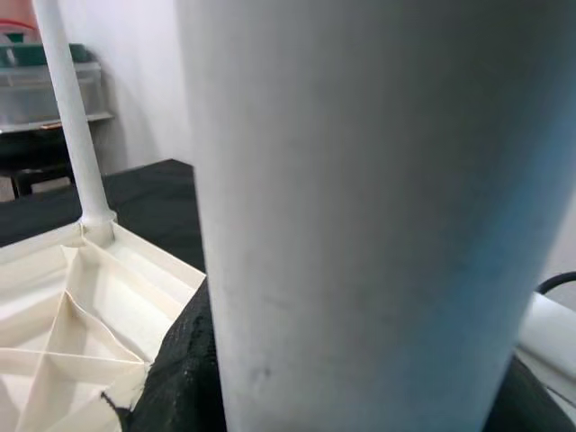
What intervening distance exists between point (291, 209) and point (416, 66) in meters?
0.022

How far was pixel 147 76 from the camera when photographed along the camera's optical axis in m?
0.868

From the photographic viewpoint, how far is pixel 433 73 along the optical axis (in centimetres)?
4.1

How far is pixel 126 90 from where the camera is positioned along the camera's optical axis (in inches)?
36.15

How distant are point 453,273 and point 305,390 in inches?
1.12

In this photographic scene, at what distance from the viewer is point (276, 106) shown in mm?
47

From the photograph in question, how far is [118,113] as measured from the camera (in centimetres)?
96.2

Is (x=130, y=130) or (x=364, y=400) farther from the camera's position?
(x=130, y=130)

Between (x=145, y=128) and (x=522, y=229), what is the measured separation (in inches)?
38.86

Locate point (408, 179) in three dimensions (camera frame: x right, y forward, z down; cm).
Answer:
(1.4, 4.4, -0.4)

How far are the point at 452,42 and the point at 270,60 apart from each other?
0.068 ft

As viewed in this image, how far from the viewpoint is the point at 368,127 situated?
0.141 feet

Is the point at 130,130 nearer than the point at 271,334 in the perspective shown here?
No

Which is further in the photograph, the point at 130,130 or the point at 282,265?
the point at 130,130

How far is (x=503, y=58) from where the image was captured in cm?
4.1

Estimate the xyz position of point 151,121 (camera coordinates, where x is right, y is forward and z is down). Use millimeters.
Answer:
(-347, 909, -230)

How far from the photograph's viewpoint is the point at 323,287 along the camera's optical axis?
0.050 m

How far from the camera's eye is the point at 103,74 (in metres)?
0.940

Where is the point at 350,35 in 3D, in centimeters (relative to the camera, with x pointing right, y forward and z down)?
(0.6, 4.0, -2.0)

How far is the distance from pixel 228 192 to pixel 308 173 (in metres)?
0.016
